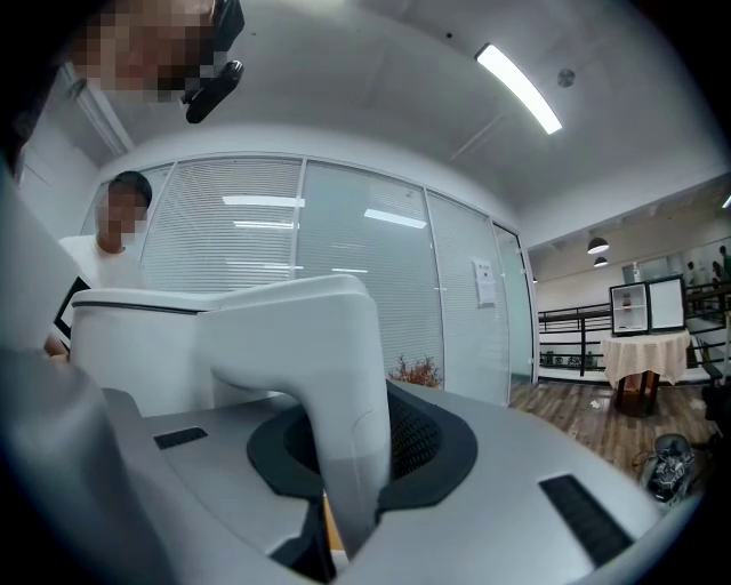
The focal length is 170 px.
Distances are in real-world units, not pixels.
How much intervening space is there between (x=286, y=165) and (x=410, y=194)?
102.4cm

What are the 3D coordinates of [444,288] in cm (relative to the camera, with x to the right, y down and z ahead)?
(62.2, -3.1, 133.0)

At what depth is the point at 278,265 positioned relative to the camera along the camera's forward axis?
91.2 centimetres

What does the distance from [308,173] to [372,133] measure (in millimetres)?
909

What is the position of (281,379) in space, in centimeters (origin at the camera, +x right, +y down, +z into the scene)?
(-3.7, 3.7, 6.4)

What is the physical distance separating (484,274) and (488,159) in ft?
6.804

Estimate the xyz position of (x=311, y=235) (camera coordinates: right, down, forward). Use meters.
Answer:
(-0.348, -0.346, 1.004)

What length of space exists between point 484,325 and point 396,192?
1469 millimetres

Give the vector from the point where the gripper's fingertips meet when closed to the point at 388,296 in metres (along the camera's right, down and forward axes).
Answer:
(0.145, -0.026, 1.026)

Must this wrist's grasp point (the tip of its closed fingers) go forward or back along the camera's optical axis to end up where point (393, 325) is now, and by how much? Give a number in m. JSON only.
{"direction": "forward", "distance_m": 1.007}

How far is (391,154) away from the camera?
4.518 feet

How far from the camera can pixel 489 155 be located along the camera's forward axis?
1926 millimetres

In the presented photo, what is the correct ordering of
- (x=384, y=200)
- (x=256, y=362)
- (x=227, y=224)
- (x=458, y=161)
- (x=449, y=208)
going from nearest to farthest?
(x=256, y=362) < (x=227, y=224) < (x=384, y=200) < (x=449, y=208) < (x=458, y=161)

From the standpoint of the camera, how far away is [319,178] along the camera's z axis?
1079 mm

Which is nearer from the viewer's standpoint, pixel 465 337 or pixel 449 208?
pixel 465 337

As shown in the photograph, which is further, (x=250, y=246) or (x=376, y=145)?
(x=376, y=145)

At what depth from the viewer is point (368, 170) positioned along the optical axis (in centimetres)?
121.7

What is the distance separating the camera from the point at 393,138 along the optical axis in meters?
1.444

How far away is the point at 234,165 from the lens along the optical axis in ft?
2.828

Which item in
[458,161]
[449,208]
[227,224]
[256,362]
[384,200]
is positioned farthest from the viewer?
[458,161]

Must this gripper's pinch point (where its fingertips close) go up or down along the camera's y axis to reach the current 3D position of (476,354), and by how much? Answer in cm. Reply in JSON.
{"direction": "down", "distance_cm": 52.0}

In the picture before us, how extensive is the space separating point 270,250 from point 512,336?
2.570 meters

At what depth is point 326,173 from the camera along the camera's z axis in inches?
43.53

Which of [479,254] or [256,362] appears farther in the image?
[479,254]

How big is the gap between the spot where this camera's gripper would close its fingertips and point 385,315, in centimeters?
100.8

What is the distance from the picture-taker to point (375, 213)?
1199 mm

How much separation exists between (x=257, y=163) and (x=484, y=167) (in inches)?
124.18
